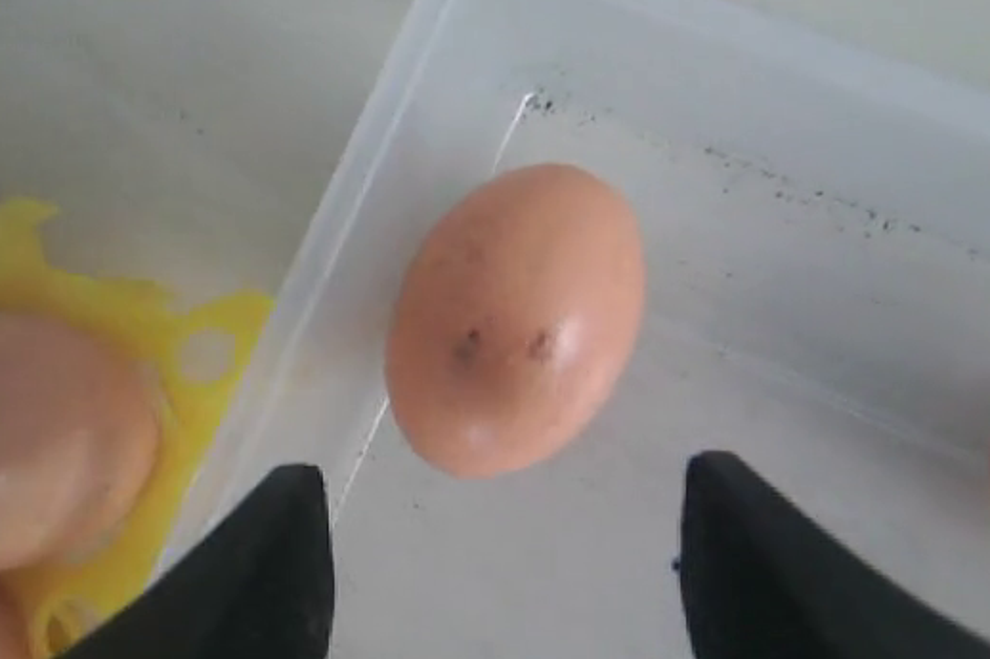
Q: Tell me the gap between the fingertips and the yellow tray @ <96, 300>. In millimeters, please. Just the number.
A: 101
